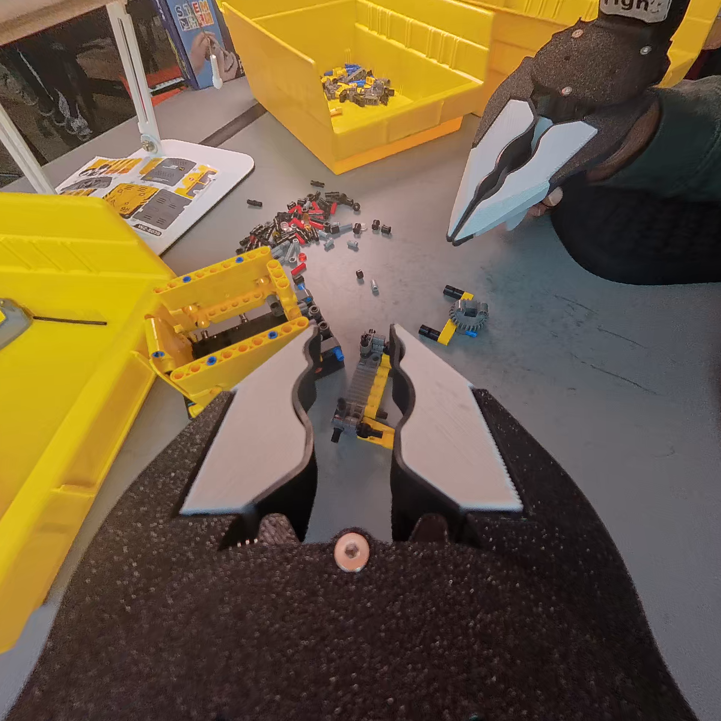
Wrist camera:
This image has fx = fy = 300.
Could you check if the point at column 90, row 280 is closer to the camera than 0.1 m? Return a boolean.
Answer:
False
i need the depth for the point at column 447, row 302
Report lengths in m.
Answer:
Around 0.255 m
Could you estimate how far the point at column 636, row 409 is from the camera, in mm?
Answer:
Around 203 mm
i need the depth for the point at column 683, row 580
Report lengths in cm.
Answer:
Around 15.7 cm
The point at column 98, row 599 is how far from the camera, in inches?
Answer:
Around 1.9 in
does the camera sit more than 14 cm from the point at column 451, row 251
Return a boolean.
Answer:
True
